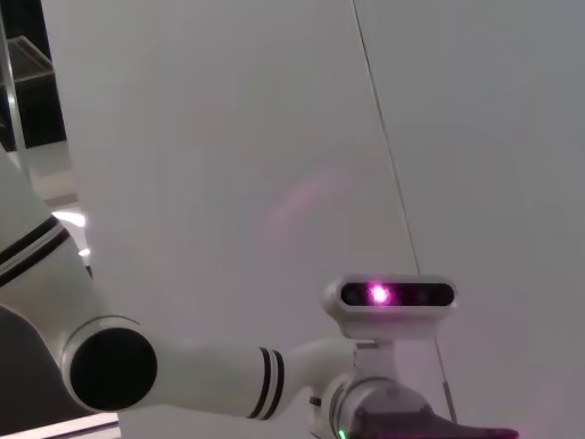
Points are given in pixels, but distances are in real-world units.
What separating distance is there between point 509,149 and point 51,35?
613 mm

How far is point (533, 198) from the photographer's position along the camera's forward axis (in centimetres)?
80.7

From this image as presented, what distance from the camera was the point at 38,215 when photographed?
1.703ft

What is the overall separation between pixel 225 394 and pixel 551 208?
0.459 m

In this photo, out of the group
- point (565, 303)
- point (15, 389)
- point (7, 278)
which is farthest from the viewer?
point (15, 389)

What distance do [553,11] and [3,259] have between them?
0.664m

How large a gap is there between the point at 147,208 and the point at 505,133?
454mm

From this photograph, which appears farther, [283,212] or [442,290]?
[283,212]

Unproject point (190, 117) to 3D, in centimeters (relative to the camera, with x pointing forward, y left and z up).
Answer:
(88.8, 13.1, 13.1)

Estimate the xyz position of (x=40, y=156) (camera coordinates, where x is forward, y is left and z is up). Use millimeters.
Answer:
(3550, 1271, 321)

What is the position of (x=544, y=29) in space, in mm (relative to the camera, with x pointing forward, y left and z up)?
(815, -302, 229)

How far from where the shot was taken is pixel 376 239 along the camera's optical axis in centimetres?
83.6

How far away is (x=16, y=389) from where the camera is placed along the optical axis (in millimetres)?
2673

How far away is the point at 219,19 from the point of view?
891 millimetres

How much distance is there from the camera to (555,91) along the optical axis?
80.9 centimetres

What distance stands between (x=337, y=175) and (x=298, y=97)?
112 millimetres

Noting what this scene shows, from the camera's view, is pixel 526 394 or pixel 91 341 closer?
pixel 91 341

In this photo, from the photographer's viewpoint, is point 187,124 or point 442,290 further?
point 187,124

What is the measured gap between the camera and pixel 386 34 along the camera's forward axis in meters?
0.848

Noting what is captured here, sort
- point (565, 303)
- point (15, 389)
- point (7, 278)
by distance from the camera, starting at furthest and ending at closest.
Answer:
point (15, 389)
point (565, 303)
point (7, 278)

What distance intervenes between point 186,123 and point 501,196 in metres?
0.404

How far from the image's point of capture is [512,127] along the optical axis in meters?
0.815

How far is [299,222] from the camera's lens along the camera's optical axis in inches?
33.57
